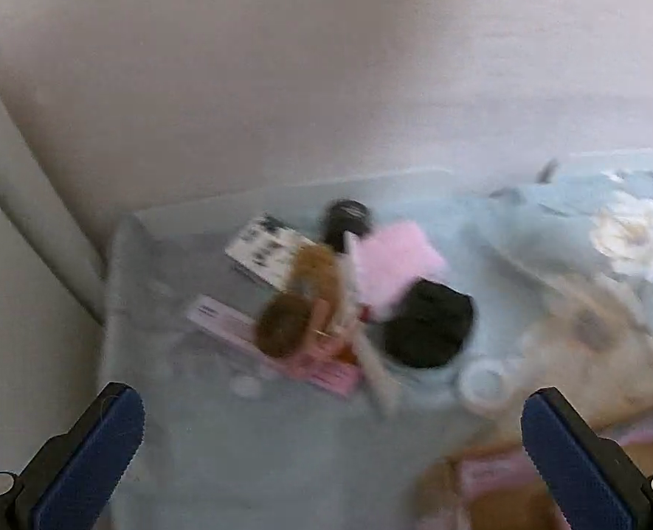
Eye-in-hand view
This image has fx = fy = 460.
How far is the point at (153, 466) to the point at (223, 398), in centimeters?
roughly 8 cm
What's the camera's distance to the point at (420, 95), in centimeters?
roughly 32 cm
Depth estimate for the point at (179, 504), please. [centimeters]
roughly 26 cm
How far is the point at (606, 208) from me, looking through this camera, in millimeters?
roughly 429 mm
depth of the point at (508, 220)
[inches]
roughly 17 in
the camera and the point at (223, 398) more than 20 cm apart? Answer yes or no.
yes
